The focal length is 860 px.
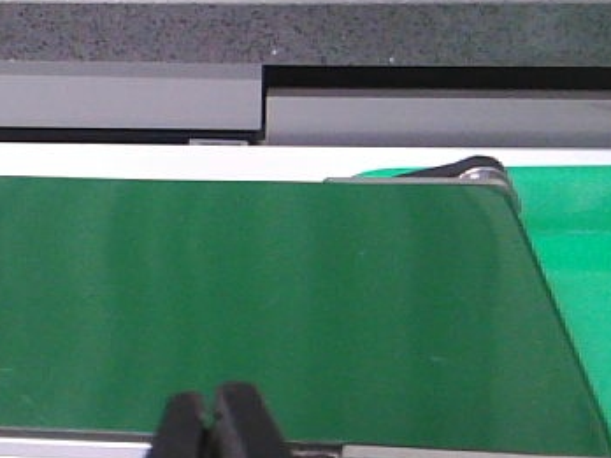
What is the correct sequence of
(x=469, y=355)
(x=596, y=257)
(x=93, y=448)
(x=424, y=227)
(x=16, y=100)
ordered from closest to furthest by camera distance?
(x=93, y=448), (x=469, y=355), (x=424, y=227), (x=596, y=257), (x=16, y=100)

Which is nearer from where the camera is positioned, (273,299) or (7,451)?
(7,451)

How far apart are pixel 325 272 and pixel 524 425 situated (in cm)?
9.0

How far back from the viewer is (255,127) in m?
0.563

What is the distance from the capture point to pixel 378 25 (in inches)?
20.00

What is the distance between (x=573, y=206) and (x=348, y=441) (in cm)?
25.7

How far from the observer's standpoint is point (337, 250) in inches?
12.94

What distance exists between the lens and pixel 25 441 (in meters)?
0.242

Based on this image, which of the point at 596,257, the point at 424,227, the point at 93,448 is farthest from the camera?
the point at 596,257

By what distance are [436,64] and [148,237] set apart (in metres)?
0.256

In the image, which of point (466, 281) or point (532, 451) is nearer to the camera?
point (532, 451)

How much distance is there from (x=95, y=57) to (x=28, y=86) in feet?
0.188

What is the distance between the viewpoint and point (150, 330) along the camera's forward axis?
0.283 meters

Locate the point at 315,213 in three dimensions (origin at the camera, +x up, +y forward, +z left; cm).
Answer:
(0.6, 35.0, -0.4)

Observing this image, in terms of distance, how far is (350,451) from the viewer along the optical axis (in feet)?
0.794

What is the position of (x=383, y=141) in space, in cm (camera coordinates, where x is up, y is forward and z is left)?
(5.7, 57.0, -5.0)

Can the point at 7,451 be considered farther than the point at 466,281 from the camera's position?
No

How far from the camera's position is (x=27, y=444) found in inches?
9.55

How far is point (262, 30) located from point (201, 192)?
0.181m

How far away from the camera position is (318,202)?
35.6 cm

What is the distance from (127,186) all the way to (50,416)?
134 mm

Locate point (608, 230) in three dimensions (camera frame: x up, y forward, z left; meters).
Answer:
(-0.001, 0.465, -0.153)

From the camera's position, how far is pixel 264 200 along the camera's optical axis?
0.356 metres
